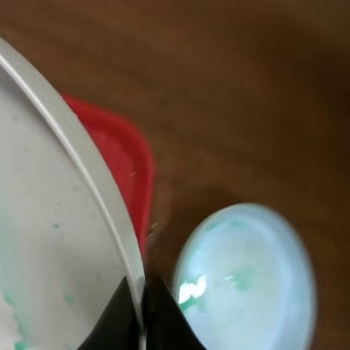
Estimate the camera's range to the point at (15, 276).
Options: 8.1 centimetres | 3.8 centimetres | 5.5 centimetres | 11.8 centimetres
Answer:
11.8 centimetres
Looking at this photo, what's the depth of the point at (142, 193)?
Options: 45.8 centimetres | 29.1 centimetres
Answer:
29.1 centimetres
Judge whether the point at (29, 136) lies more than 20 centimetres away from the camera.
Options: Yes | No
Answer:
No
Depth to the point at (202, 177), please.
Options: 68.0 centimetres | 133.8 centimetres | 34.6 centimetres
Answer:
34.6 centimetres
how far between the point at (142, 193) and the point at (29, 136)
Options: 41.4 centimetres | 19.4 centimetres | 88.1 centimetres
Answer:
19.4 centimetres
